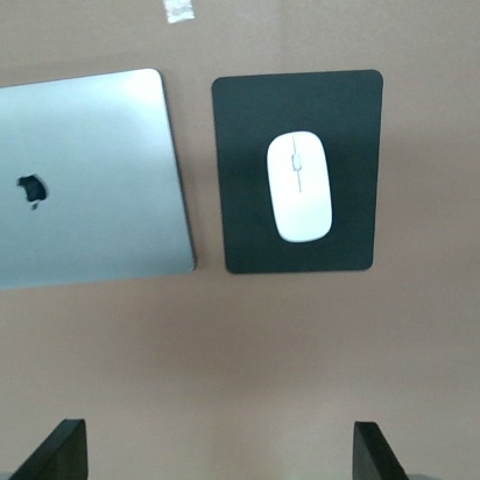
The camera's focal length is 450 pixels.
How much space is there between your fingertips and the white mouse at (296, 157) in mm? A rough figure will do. about 331 mm
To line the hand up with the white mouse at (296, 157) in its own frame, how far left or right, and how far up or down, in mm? right by 56 mm; up by 139 mm
